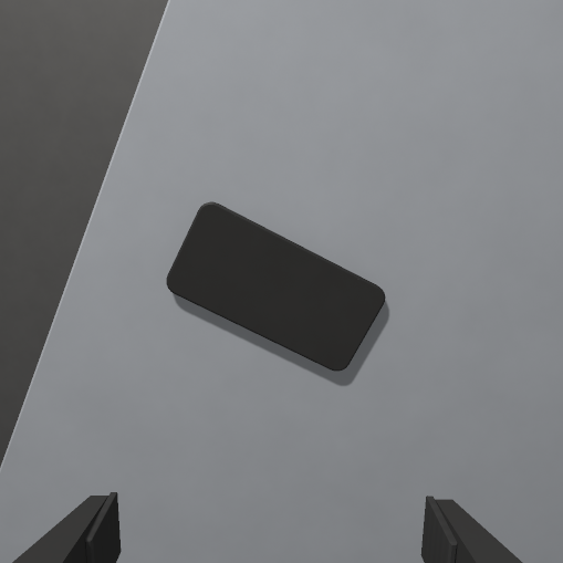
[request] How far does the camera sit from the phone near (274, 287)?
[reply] It's roughly 35.3 cm from the lens.
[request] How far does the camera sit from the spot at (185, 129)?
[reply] It's roughly 33.8 cm from the lens.
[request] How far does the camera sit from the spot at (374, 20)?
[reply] It's roughly 32.8 cm from the lens.
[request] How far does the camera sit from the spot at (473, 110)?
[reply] It's roughly 34.1 cm from the lens.
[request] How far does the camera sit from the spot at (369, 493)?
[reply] It's roughly 39.8 cm from the lens.
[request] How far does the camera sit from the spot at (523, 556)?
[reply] It's roughly 41.4 cm from the lens.
